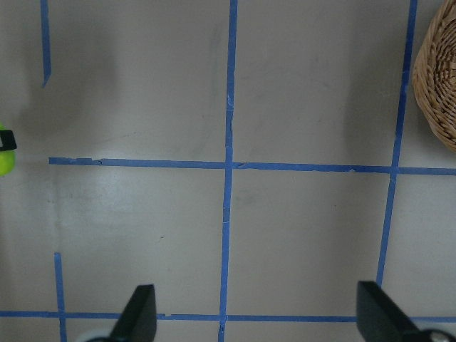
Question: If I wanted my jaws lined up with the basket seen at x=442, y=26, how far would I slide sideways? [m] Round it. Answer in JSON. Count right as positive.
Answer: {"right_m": 0.23}

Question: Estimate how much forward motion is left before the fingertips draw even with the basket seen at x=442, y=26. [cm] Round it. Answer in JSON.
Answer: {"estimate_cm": 23}

